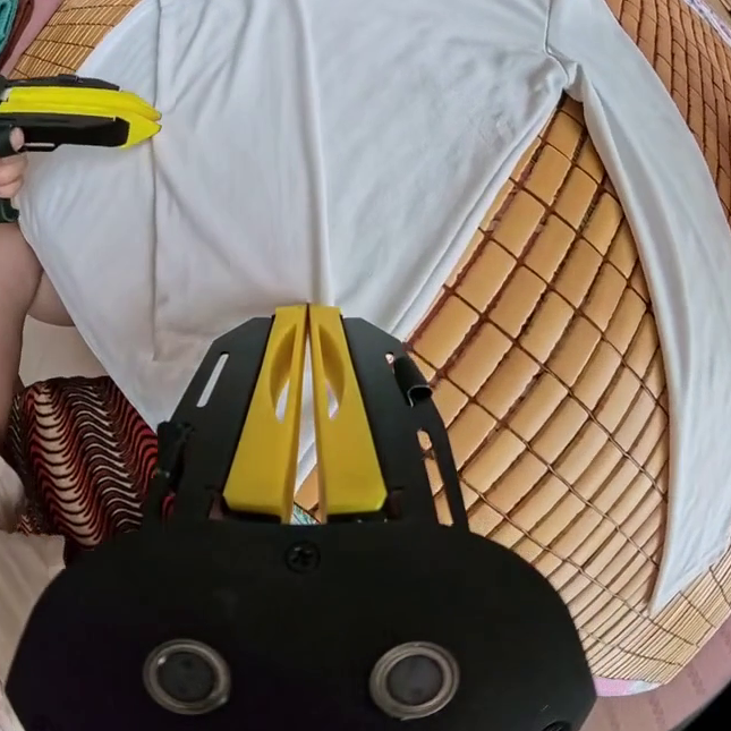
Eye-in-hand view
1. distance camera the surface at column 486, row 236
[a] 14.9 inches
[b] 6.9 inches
b
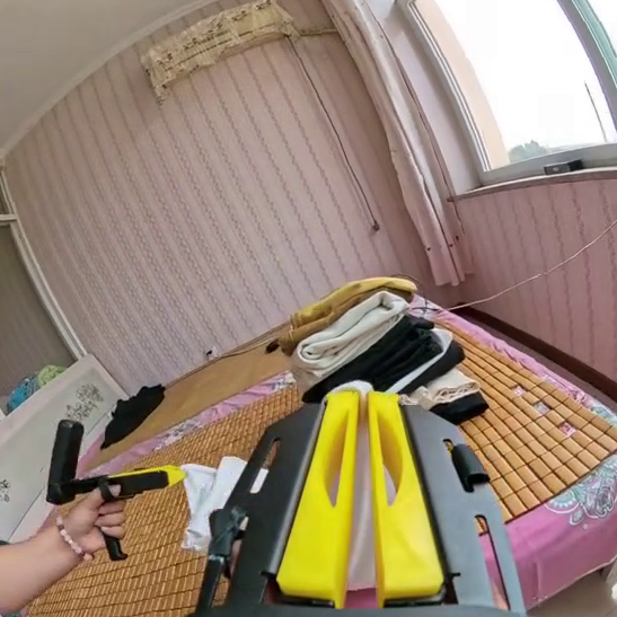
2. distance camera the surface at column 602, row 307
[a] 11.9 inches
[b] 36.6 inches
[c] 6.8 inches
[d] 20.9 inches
b
